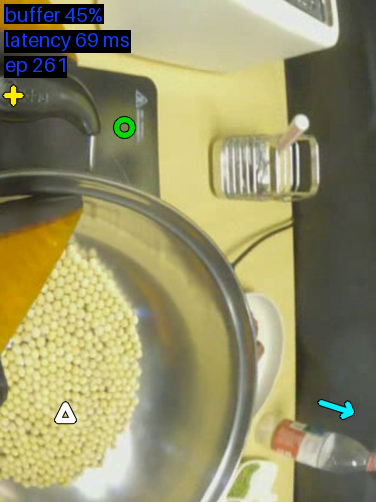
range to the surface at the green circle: 12.0 in
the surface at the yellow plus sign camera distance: 4.2 in
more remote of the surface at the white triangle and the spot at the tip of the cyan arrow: the spot at the tip of the cyan arrow
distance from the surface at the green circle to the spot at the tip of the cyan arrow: 26.6 in
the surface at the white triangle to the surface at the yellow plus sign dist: 7.9 in
